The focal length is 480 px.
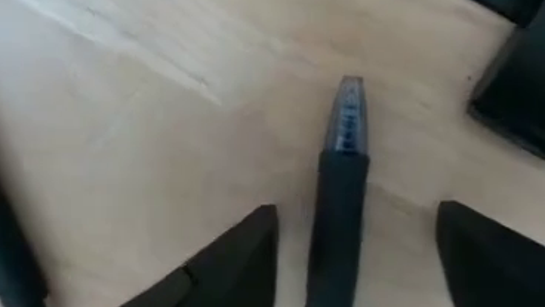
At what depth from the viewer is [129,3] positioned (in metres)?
0.101

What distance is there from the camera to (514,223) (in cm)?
9.9

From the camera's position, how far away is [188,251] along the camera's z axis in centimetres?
11.1

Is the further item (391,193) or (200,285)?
(391,193)

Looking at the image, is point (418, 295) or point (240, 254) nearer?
point (240, 254)

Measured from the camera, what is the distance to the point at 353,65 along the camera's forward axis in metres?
0.096

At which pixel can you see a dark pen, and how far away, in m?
(332, 226), 0.096 m

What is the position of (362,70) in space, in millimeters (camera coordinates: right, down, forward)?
(18, -17, 96)

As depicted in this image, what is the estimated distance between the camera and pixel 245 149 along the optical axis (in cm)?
10.2

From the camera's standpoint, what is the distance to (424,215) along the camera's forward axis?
0.330 ft

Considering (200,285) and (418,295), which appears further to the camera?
(418,295)

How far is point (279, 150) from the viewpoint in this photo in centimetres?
10.1

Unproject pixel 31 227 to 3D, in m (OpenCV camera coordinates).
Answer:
(-0.055, 0.017, 0.115)

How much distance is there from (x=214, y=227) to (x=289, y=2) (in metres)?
0.051

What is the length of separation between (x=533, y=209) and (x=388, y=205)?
31mm

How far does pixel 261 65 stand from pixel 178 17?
0.067 feet

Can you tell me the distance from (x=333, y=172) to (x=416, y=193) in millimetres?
20

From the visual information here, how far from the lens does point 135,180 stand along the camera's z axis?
0.109 m
